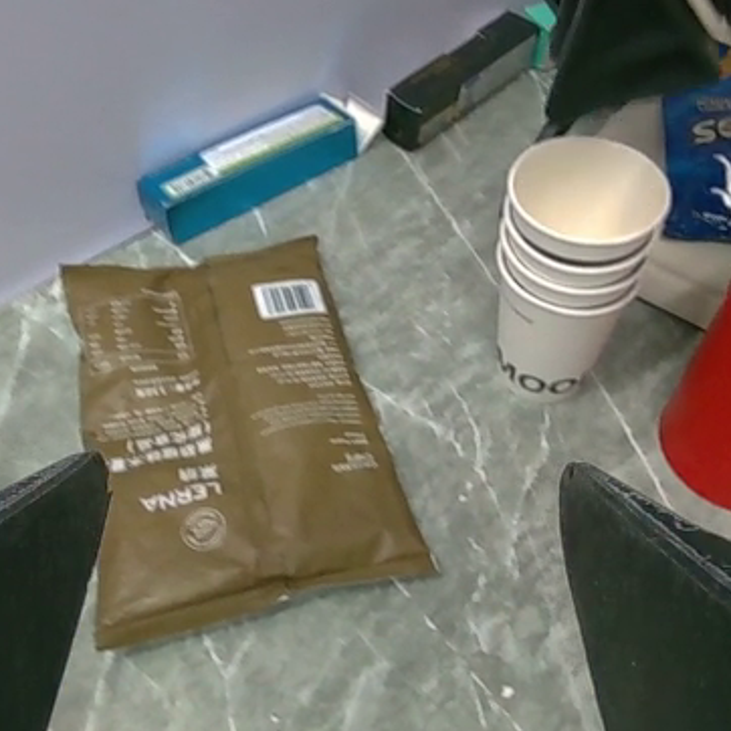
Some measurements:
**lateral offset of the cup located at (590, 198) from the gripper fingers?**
Right: 13.6 cm

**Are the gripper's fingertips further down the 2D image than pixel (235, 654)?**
No

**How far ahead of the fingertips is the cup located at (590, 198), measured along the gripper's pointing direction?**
About 29.6 cm

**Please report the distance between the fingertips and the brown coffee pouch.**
About 37.3 cm

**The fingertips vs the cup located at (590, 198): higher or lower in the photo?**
Lower

